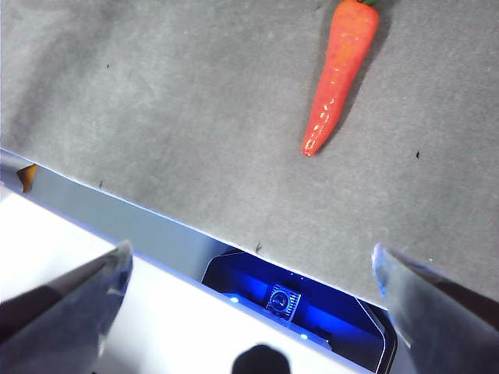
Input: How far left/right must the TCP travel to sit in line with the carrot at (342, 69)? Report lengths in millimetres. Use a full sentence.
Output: Compared with the fingertips, the carrot at (342, 69) sits off to the side by 76mm to the right.
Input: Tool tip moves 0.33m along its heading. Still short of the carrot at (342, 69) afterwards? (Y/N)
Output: N
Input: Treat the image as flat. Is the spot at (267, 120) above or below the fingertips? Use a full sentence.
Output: In the image, the spot at (267, 120) is above the fingertips.
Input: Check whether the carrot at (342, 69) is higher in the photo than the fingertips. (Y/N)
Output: Y.
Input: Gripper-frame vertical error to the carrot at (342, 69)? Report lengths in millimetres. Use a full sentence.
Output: In the tool frame, the vertical correction needed to align with the carrot at (342, 69) is 56mm up.
